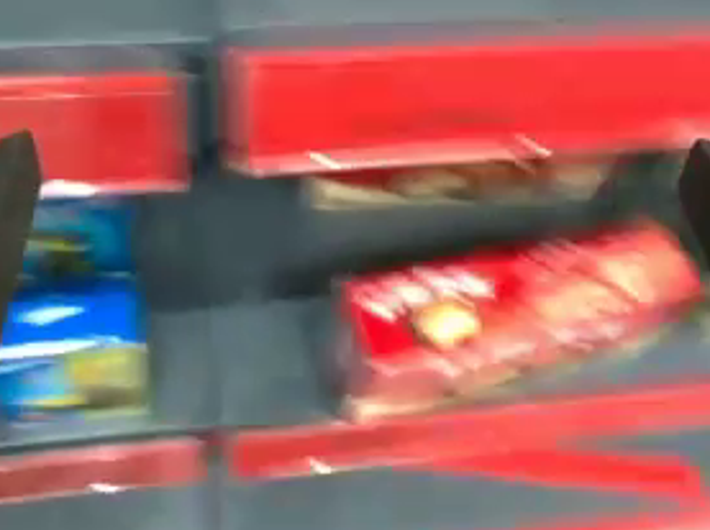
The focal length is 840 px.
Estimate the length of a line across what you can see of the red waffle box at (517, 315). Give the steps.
Real span ~ 9.1 cm
Endpoints: (503, 249), (529, 370)
Span in the image = sqrt((529 - 503)**2 + (370 - 249)**2) = 124 px
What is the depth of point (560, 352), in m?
0.60
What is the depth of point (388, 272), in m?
0.69
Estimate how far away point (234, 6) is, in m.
0.26
